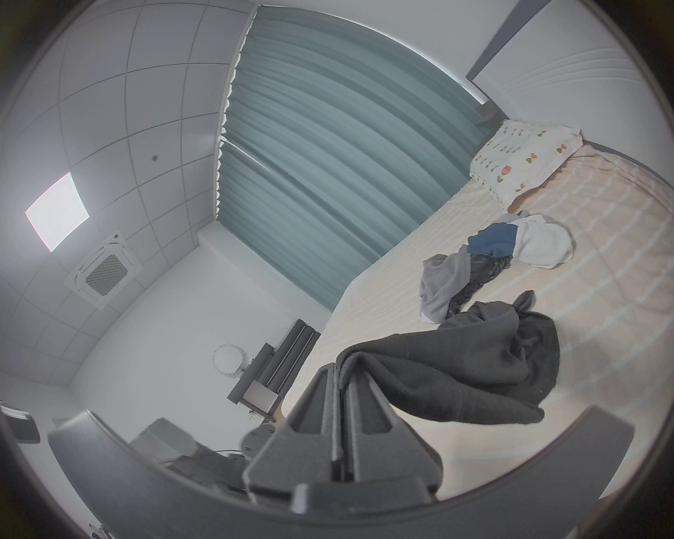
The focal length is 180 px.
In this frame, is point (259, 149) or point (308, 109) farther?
point (259, 149)

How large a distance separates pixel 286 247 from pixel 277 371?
186.4 cm

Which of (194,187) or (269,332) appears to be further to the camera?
(269,332)

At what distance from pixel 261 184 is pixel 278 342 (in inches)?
96.79

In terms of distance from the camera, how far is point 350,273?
2467mm

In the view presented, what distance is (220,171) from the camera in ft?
7.213

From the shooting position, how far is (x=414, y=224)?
5.403ft

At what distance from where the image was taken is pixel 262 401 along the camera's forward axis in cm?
227.8

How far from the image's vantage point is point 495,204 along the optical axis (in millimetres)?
586

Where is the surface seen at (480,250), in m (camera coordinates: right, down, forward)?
(0.432, -0.057, 0.455)

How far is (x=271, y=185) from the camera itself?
2043 millimetres

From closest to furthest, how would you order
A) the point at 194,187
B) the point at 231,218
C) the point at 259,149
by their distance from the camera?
the point at 259,149, the point at 194,187, the point at 231,218

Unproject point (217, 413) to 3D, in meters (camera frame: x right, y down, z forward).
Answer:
(-1.807, 2.182, 1.998)

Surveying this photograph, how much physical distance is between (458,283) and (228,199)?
3.149m

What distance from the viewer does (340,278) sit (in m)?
2.617

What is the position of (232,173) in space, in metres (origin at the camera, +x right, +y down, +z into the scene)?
(-1.453, -1.341, 2.152)

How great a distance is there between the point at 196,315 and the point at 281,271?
5.450ft

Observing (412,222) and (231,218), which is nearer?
(412,222)

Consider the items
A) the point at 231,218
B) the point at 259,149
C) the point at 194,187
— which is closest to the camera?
the point at 259,149

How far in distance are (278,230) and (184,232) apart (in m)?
1.678

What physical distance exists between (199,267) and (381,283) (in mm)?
3242

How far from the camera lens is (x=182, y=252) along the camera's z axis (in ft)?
8.768

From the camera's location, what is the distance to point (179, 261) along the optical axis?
2.697m
